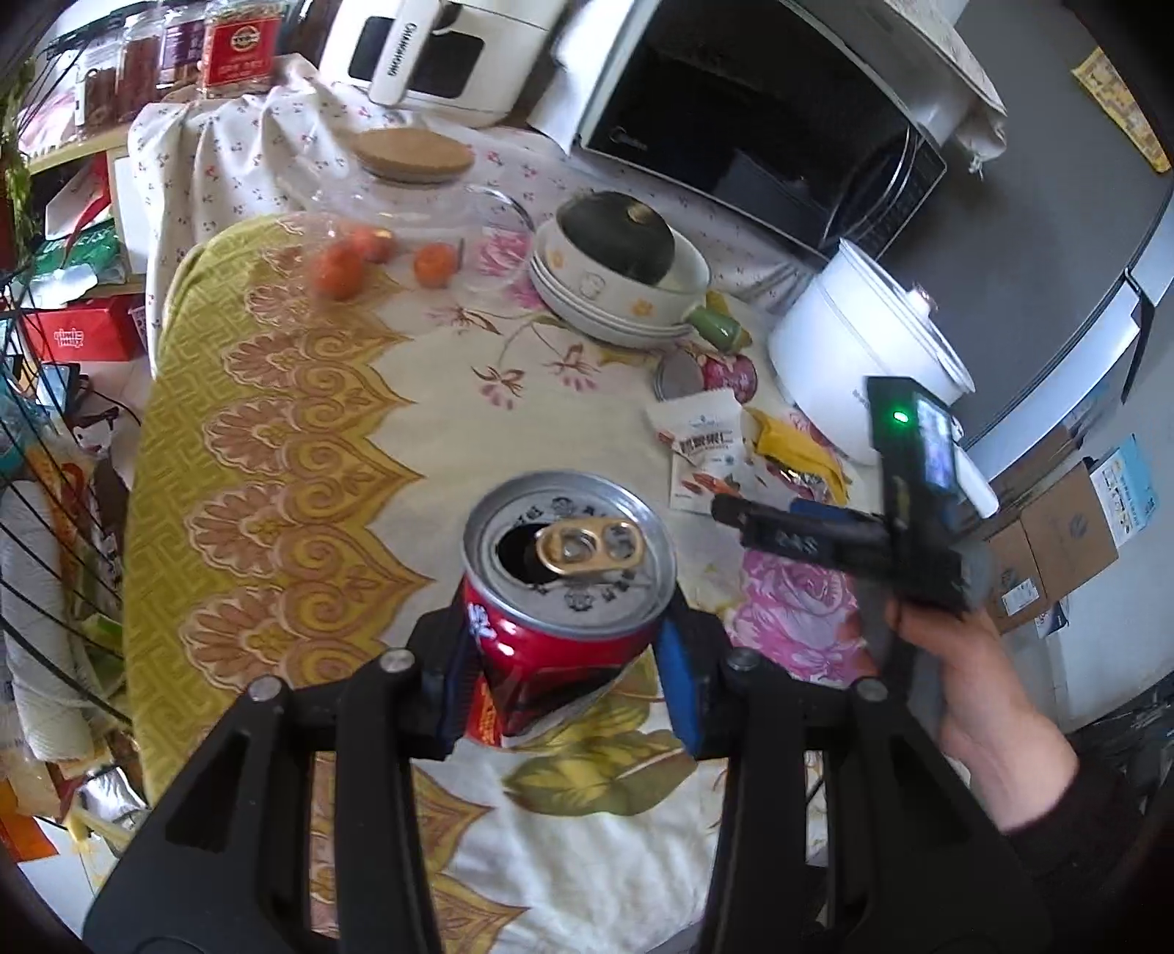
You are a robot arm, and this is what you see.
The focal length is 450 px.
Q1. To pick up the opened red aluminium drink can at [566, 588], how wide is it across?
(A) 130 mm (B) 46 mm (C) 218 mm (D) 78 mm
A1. (B)

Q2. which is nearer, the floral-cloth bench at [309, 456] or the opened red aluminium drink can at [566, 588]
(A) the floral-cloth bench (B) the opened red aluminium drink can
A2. (B)

